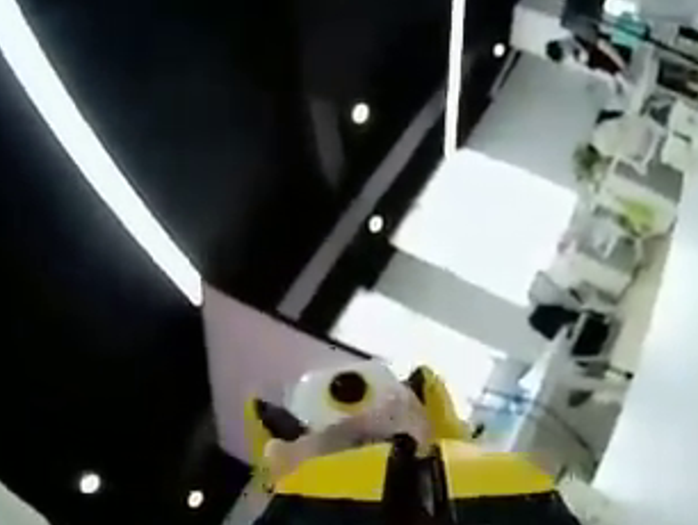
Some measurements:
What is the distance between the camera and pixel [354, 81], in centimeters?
Close to 348.6 centimeters.
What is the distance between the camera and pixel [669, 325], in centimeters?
Close to 63.5 centimeters.
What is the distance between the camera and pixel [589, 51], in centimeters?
Close to 360.8 centimeters.
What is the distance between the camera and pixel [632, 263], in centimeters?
Close to 388.7 centimeters.
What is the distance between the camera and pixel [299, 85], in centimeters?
Close to 302.0 centimeters.
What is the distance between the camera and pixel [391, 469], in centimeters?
Close to 9.8 centimeters.
